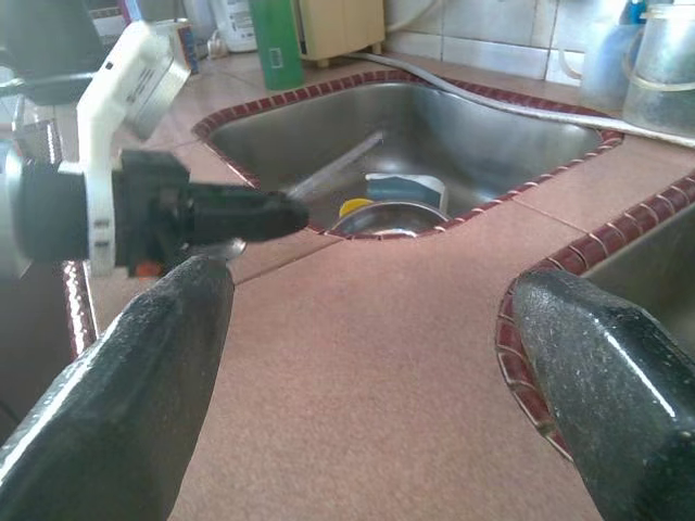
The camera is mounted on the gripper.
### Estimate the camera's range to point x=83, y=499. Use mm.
~49 mm

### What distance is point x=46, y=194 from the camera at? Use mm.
~199 mm

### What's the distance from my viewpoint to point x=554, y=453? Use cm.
~16.3 cm

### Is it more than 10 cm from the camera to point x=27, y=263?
yes

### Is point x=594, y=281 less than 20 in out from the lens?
yes

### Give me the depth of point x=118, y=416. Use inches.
~2.1 in

